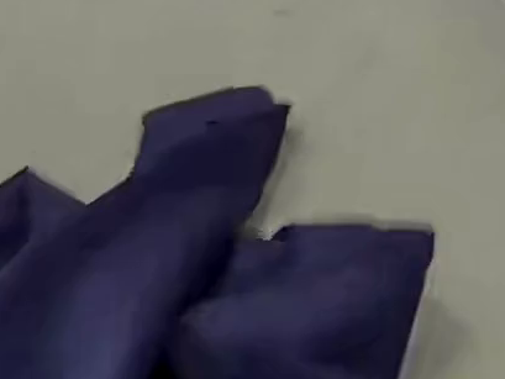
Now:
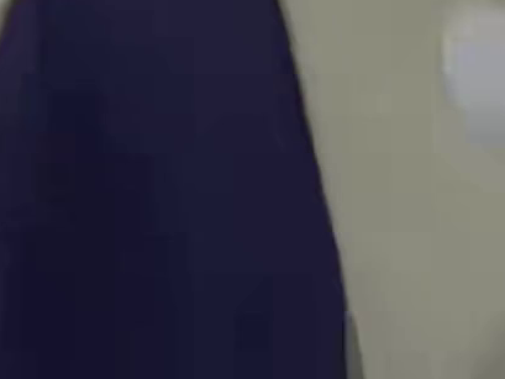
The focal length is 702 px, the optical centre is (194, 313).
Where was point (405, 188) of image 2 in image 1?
out of view
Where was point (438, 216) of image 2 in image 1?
out of view
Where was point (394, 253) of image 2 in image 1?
out of view
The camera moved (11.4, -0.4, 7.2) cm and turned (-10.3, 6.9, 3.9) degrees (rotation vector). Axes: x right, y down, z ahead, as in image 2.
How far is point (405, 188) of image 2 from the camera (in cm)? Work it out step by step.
Match in image 1: out of view, so can't triangulate
Depth by eye ≈ 25.5 cm
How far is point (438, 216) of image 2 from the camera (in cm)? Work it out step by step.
Match in image 1: out of view, so can't triangulate
Depth by eye ≈ 24.6 cm
